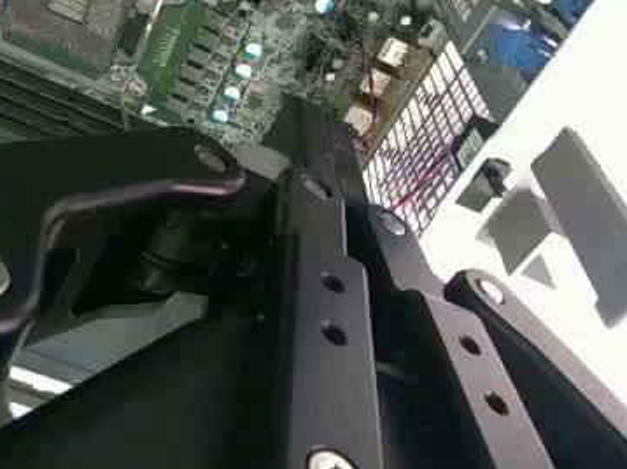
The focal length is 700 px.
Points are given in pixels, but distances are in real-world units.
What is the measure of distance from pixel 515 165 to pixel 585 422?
0.12m

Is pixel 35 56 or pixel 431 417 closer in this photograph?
pixel 431 417

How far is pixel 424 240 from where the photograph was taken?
23.0cm

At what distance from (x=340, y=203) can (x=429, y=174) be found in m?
0.14

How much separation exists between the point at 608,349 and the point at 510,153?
345 mm

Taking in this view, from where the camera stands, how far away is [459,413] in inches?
3.38

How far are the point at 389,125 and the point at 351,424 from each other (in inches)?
10.72

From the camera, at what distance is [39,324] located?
0.09 meters

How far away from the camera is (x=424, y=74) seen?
12.55 inches

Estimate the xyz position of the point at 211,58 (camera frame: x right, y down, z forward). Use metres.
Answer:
(-0.052, -0.090, 0.346)

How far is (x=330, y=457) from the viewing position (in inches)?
2.72

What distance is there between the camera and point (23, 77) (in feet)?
1.14

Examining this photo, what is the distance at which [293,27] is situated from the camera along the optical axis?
0.34m

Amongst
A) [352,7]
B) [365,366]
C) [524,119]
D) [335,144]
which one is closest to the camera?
[365,366]

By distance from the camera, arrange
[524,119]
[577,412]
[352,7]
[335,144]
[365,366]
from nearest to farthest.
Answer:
[365,366] < [577,412] < [335,144] < [524,119] < [352,7]

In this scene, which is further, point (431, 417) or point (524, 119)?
point (524, 119)

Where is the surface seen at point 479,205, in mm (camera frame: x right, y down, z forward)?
(52, -9, 224)

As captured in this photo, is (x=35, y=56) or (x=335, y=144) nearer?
(x=335, y=144)

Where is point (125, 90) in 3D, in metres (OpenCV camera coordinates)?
(-0.099, -0.076, 0.356)

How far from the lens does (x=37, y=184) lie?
0.09 meters

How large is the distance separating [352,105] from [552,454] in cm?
24.8

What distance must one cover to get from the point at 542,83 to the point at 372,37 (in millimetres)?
160

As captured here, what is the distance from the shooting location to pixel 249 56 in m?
0.34
